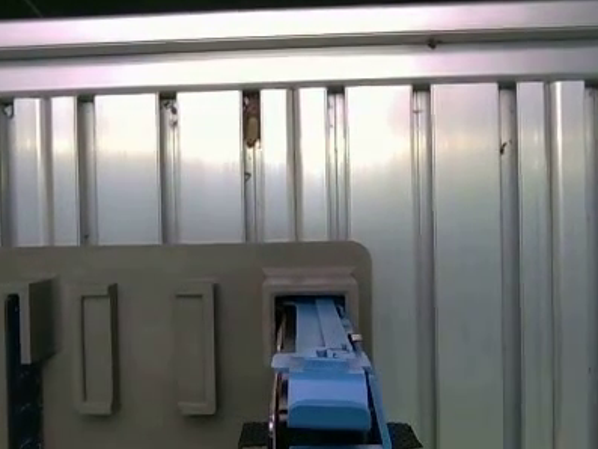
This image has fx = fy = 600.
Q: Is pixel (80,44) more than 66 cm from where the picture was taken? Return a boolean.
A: false
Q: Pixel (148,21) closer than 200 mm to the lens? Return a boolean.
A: false
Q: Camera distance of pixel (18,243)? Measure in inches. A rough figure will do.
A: It's about 11 in away.
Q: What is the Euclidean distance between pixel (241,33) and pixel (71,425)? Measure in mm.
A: Estimated: 200 mm.
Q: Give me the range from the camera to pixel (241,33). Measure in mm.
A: About 279 mm from the camera.
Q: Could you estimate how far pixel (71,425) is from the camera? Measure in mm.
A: It's 275 mm away.
